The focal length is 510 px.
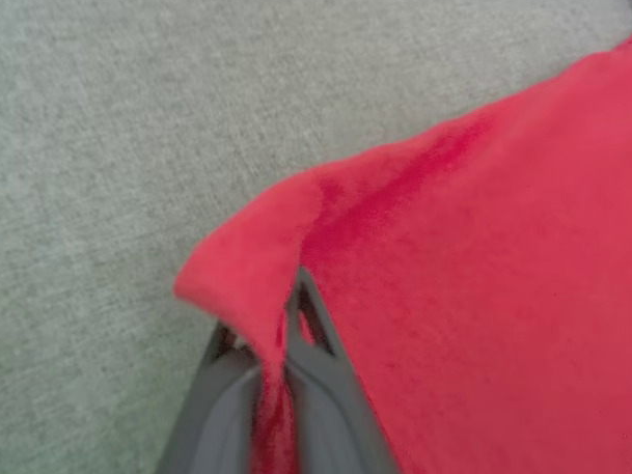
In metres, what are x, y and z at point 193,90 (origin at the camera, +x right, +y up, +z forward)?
(-0.032, 0.038, 0.131)

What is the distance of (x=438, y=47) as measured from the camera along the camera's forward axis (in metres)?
0.176

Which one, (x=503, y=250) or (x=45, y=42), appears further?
(x=503, y=250)

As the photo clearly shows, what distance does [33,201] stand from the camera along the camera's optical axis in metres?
0.104

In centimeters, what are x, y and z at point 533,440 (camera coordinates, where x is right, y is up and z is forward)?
(5.1, -4.9, 12.5)

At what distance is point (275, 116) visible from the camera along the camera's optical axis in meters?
0.137

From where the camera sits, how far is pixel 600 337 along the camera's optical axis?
0.478 feet

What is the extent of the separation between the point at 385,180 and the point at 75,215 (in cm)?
7.7

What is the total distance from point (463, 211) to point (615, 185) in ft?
0.214

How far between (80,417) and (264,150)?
7.6 cm

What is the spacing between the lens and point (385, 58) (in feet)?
0.537

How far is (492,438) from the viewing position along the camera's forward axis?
12.1cm

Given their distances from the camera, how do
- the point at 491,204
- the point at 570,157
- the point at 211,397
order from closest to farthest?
the point at 211,397, the point at 491,204, the point at 570,157

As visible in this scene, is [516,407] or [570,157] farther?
[570,157]

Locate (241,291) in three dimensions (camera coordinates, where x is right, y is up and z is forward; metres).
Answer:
(-0.013, -0.009, 0.084)

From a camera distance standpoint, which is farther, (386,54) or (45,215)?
(386,54)

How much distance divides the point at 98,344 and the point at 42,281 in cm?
1.8

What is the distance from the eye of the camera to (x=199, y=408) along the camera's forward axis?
0.224 ft

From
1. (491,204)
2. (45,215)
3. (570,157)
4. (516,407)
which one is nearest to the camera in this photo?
(45,215)

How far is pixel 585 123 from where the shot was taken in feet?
0.601

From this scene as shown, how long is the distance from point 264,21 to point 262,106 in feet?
0.107

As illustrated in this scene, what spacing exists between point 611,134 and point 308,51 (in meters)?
0.112

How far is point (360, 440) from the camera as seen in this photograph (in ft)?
0.218
